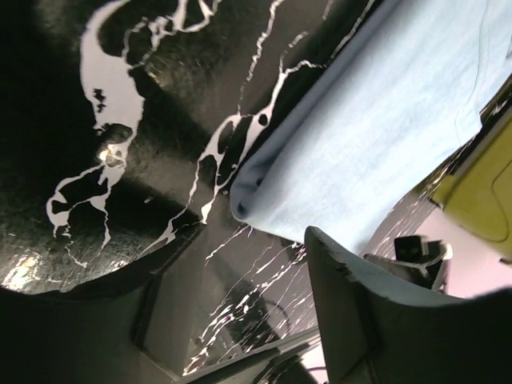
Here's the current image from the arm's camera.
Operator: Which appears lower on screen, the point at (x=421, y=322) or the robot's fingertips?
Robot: The point at (x=421, y=322)
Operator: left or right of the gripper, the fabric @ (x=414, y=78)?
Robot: Right
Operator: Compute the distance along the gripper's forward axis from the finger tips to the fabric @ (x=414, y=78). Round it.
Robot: Roughly 0.09 m
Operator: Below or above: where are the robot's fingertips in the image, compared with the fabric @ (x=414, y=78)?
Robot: Below
